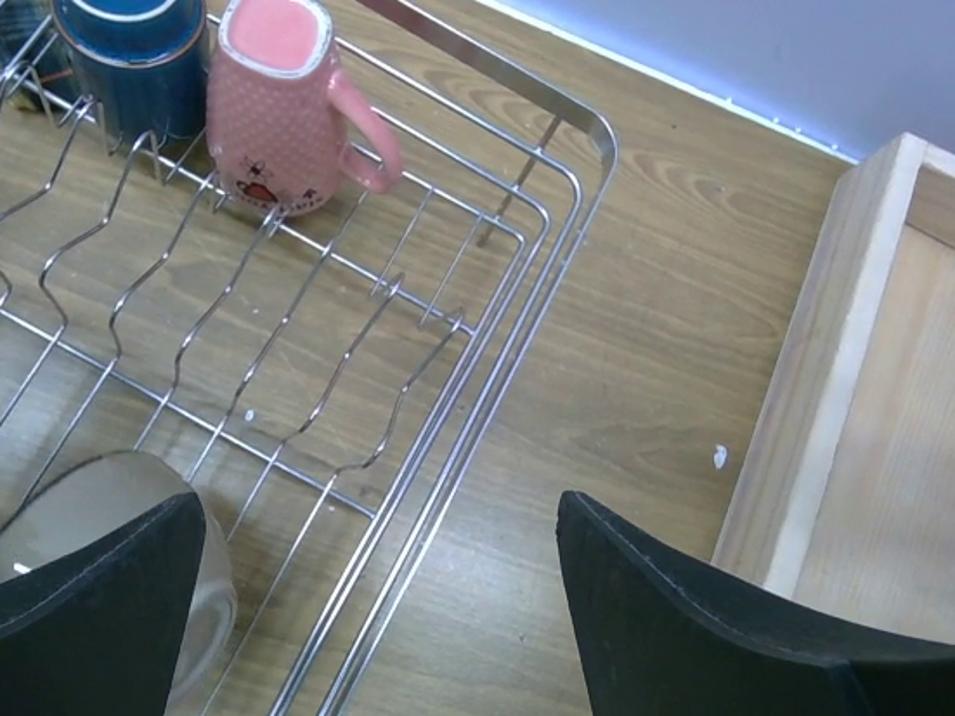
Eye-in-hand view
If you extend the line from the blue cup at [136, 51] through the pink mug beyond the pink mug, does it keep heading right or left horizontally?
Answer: right
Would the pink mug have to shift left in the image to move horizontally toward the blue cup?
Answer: yes
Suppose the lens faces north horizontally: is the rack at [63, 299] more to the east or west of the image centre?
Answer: west
